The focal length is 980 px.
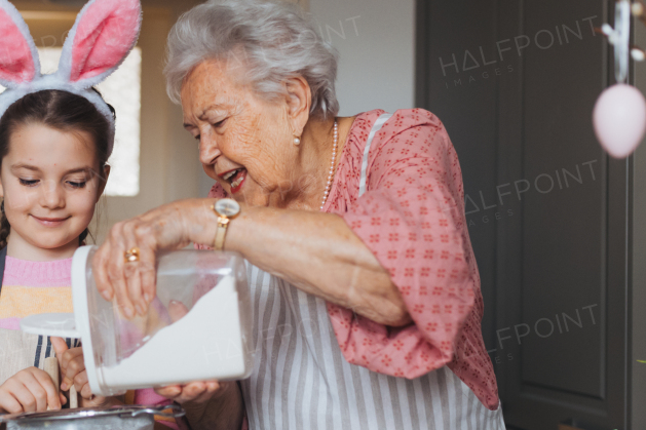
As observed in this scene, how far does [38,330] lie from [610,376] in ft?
3.86

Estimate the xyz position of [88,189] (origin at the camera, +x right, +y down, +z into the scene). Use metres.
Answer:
(-0.34, -0.04, 1.40)

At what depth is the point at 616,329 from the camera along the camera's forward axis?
187cm

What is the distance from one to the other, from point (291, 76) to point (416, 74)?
171 centimetres

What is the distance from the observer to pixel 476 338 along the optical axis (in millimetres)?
1307

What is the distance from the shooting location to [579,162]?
6.66ft

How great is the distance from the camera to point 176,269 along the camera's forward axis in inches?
39.9

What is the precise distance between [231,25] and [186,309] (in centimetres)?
47

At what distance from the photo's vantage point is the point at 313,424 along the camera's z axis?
1323mm

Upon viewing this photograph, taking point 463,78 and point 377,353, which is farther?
point 463,78

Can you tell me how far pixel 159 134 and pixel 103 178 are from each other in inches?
122

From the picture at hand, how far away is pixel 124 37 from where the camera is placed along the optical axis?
1364 mm

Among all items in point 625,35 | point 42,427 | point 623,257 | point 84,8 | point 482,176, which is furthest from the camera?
point 482,176

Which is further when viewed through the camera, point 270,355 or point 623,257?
point 623,257

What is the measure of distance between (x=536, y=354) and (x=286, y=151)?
1.08 m

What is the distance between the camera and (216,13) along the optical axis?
1.33 m

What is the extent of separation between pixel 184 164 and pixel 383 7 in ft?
5.52

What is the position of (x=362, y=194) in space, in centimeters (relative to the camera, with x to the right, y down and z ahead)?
(5, -3, 132)

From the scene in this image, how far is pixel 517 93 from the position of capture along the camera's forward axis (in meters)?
2.36

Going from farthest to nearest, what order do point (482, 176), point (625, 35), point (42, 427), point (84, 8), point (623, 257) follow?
1. point (482, 176)
2. point (623, 257)
3. point (84, 8)
4. point (42, 427)
5. point (625, 35)

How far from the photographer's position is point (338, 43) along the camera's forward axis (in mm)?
2973

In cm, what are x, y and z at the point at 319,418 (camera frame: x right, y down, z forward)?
(0, 28, 132)

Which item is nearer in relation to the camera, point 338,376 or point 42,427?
point 42,427
